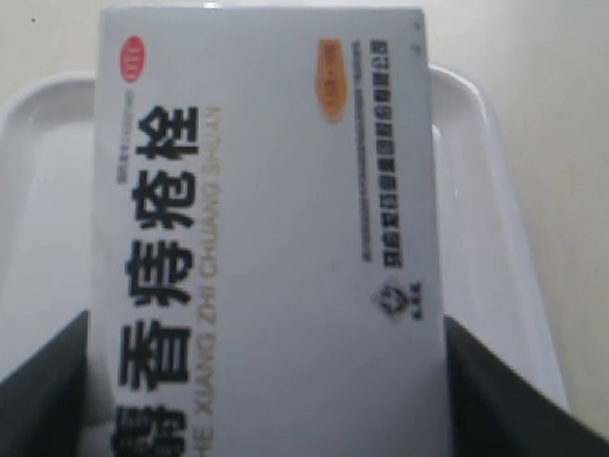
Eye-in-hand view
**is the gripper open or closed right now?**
partly open, fingers either side of the box

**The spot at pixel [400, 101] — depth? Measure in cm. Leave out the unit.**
10.4

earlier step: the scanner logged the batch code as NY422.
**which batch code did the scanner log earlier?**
the scanner logged batch code NY422.

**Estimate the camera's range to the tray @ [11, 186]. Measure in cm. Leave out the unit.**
25.1

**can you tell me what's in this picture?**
a silvery medicine box with black chinese writing sits between dark gripper fingers, with a white tray behind it on a pale surface.

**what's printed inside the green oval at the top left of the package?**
that oval is actually red, not green, and the print inside it is too blurry to read.

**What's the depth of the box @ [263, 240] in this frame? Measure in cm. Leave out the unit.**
9.8

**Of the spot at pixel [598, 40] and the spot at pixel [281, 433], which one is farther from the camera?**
spot at pixel [598, 40]

